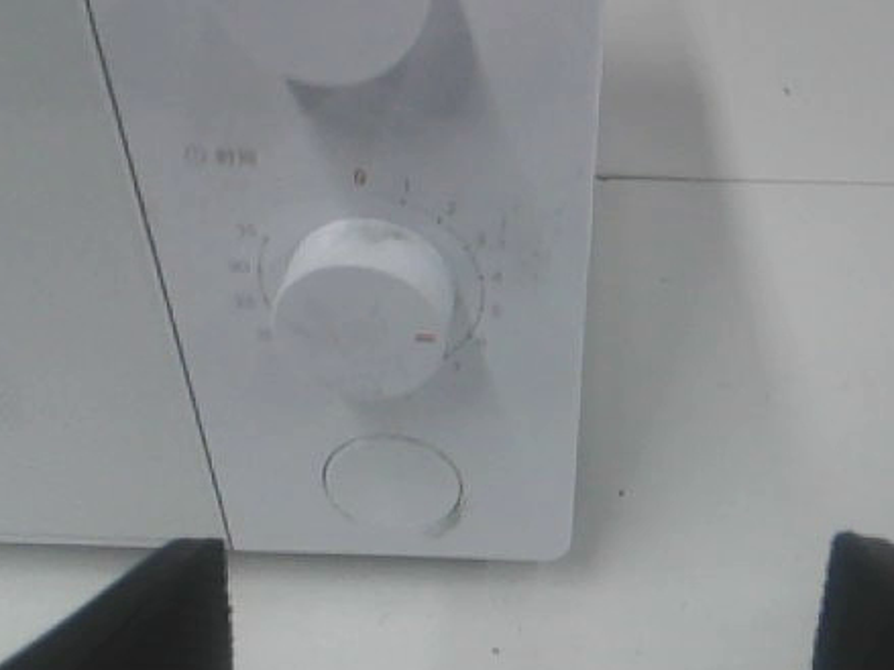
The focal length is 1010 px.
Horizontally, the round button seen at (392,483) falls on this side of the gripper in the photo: left
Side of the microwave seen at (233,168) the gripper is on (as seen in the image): right
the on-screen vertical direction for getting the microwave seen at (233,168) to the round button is down
